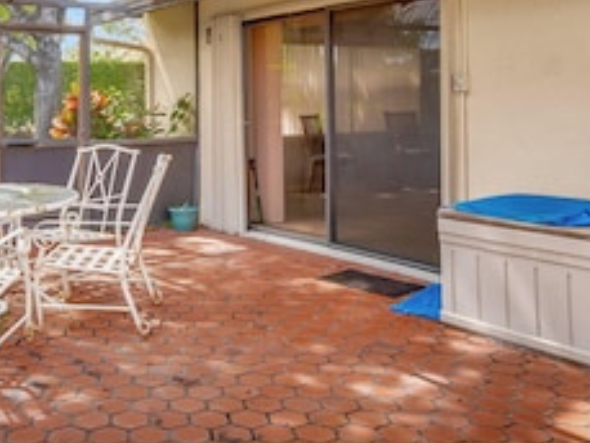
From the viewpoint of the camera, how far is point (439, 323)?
4.68m

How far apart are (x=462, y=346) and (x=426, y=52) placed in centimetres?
231

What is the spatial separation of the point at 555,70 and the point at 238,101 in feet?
10.9

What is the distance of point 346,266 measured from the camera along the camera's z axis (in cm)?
608

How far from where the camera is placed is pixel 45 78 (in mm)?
6850

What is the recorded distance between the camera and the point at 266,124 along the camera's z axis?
7.26m

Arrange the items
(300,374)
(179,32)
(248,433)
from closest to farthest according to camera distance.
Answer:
(248,433)
(300,374)
(179,32)

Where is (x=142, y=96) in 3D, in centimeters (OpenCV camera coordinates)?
(-182, -149, 826)

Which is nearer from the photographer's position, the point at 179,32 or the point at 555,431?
the point at 555,431

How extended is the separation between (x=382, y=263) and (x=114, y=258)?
95.5 inches

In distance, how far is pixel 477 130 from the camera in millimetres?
5284

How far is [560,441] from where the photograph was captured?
3.26m

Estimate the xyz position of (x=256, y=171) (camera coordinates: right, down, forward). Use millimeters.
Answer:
(-438, -542, 7431)

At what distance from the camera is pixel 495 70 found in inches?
201

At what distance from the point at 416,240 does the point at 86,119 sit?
3.31 m

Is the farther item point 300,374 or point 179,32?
point 179,32

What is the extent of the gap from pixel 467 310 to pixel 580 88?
1.51 metres

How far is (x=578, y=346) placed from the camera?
4.12 metres

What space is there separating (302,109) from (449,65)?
174 centimetres

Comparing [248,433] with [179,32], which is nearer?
[248,433]

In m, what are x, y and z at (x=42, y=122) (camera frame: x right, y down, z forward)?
(-2.56, -0.99, 6.85)

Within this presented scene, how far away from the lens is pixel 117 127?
25.0ft

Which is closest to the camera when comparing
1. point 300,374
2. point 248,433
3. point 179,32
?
point 248,433
